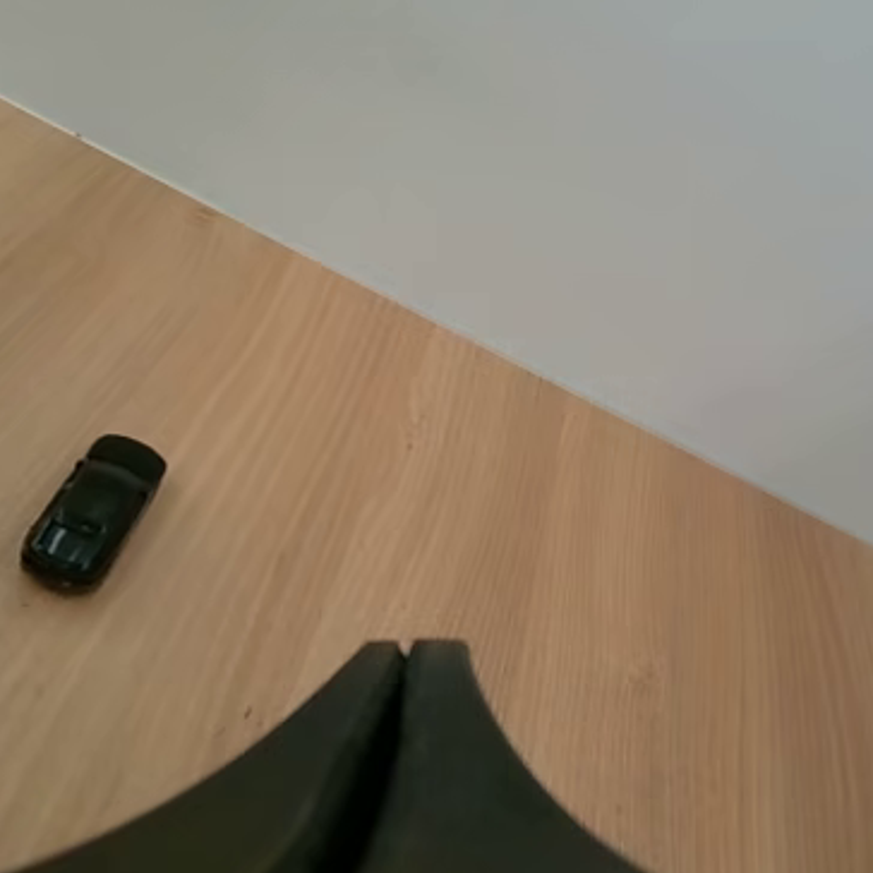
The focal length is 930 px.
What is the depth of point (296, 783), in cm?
7.5
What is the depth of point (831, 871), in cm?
38.7
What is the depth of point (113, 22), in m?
0.427
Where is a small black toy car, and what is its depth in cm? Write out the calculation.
Location: (73, 545)
Edges: (58, 491), (128, 534)
Apparent size = √((128 − 58)² + (534 − 491)²) = 82 px
True size ≈ 2.7 cm
Distance from the camera = focal length × true size / apparent size = 930 × 2.7 / 82 = 30.6 cm
